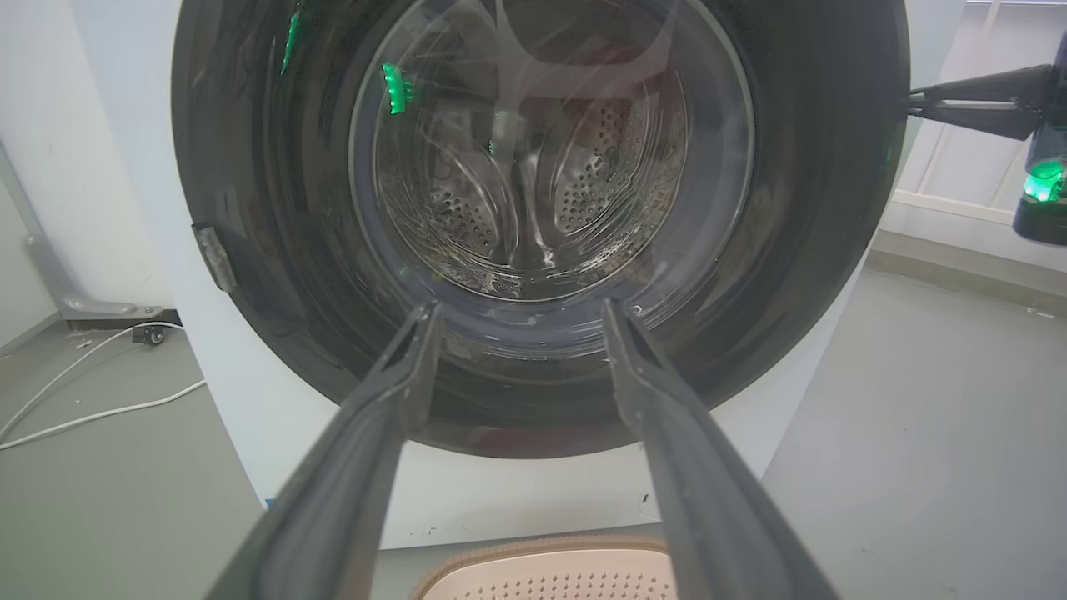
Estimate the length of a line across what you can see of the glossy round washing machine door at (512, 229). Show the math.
Real size ≈ 49.8 cm
Edges: (194, 229), (874, 229)
Size in the image = 874 - 194 = 680 px
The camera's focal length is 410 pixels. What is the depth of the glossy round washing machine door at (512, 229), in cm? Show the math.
Depth = focal length * real size / size in the image = 410 * 49.8 / 680 = 30.0 cm
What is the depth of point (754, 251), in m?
0.339
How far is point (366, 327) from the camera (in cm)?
33.4
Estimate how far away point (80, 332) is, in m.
0.924
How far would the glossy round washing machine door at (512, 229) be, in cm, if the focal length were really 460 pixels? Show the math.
Depth = focal length * real size / size in the image = 460 * 49.8 / 680 = 33.7 cm
